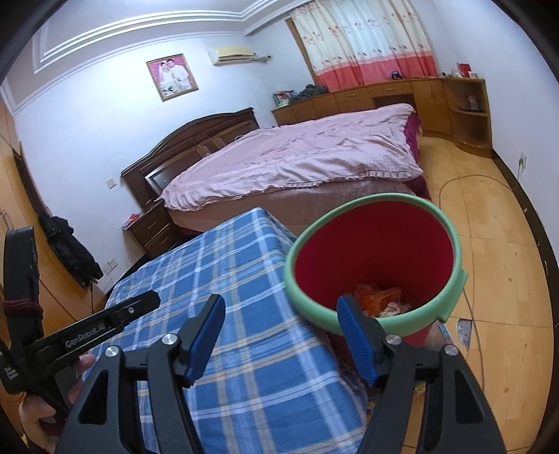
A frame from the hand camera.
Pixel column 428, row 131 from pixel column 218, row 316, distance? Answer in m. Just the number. 3.03
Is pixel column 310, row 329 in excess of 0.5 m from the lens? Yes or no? No.
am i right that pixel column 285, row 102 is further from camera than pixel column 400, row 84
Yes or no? Yes.
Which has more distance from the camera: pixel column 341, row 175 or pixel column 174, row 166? pixel column 174, row 166
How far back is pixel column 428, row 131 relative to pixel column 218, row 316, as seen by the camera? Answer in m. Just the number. 1.86
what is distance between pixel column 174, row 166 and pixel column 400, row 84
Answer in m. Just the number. 2.92
